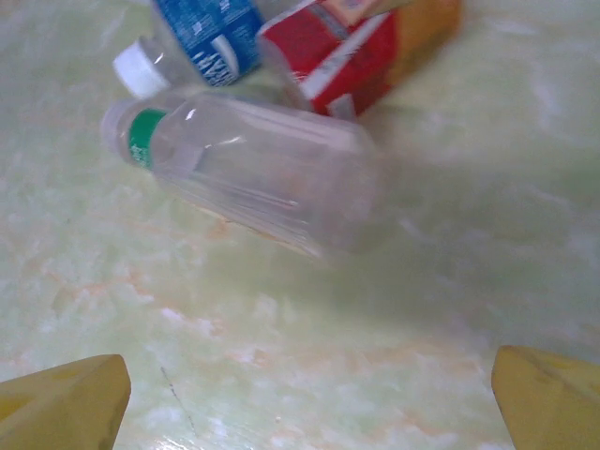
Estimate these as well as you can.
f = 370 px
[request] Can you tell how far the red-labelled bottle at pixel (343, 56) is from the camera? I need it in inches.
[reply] It's about 6.5in away.
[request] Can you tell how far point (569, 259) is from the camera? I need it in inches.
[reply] It's about 6.6in away.
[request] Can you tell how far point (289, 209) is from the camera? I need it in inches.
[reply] It's about 5.7in away.
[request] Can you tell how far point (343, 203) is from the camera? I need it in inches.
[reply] It's about 6.3in away.
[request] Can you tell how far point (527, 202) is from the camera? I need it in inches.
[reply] It's about 7.1in away.
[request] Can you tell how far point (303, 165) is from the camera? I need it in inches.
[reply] It's about 5.8in away.
